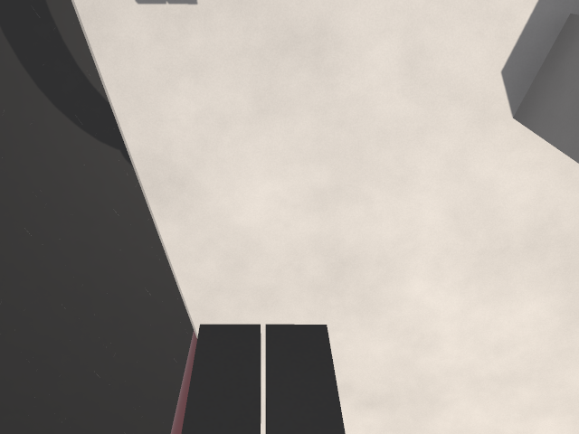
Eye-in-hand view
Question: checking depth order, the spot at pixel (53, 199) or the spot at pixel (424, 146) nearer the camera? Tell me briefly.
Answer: Looks like the spot at pixel (424, 146).

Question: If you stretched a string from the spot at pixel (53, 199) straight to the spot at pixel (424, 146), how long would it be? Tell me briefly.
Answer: Straight line: 115.7cm.

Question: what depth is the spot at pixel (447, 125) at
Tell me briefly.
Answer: Looks like 30.1cm.

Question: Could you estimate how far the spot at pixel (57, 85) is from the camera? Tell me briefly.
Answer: About 115.3cm.

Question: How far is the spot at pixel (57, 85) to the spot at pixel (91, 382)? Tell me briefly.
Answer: About 84.8cm apart.

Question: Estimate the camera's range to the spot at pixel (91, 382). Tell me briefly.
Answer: Depth: 152.0cm.

